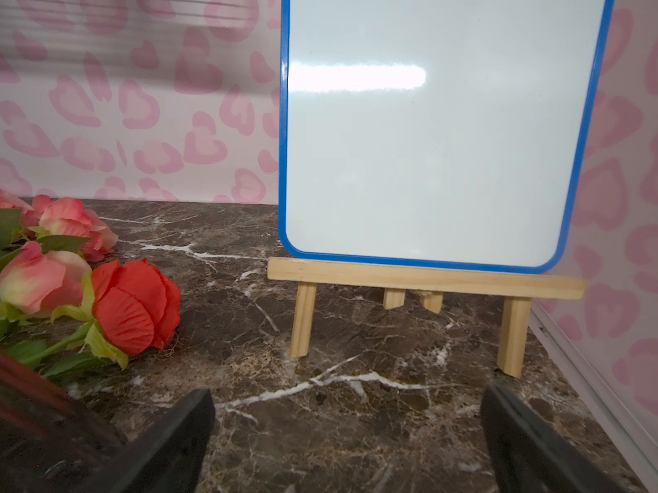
**Question:** Work out how far the surface at (306, 40) is from the camera's viewpoint. Give it in centimetres.
**Answer:** 19.2 centimeters.

**Question:** I'd like the distance from the camera to the surface at (267, 229). Give it in centimetres.
**Answer:** 40.3 centimeters.

**Question:** Compare the depth of the surface at (69, 243) and the surface at (372, 427); which is closer to the camera?
**Answer:** The surface at (372, 427).

**Question:** camera distance: the surface at (263, 269) less than the surface at (532, 46)? Write 1 for yes and 0 for no.
**Answer:** 0

**Question:** How far from the camera would you say the surface at (148, 148) is? Give it in centimetres.
**Answer:** 45.8 centimeters.

**Question:** Distance from the surface at (267, 229) to the surface at (263, 269)? Give it in centimetres.
**Answer:** 8.6 centimeters.

